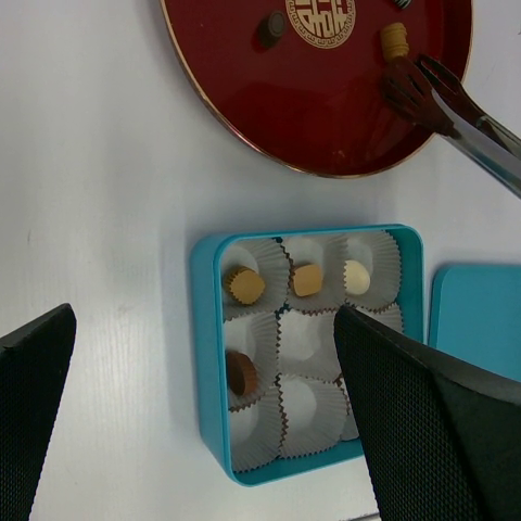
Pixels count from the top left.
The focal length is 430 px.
**Which of the gold round emblem or the lid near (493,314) would come nearer the other if slid leftward in the camera's view?**
The lid.

**Loading items starting from the right side of the image, is the lid loaded after or before the gold round emblem?**
Before.

